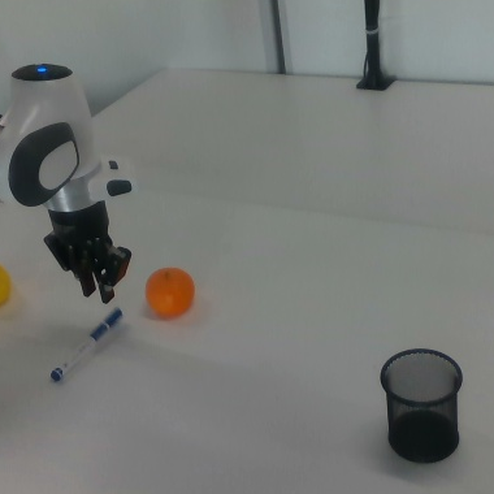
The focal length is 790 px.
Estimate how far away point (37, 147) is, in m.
0.888
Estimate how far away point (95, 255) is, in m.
1.089
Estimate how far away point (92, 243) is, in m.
1.077
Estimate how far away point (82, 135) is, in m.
0.972
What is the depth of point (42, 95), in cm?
91.4
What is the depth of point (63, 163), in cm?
92.4
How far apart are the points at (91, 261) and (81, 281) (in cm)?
6.5
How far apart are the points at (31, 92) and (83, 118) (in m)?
0.076
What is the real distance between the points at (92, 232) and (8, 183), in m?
0.189
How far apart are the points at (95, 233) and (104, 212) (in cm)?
3.2
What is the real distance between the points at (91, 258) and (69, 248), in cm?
3.5
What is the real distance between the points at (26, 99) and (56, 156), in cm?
7.4
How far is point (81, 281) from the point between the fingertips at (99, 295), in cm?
3.7
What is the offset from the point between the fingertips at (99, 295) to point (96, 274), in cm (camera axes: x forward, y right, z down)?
-4.9, 0.7, -3.2
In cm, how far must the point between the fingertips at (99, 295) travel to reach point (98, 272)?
7.0
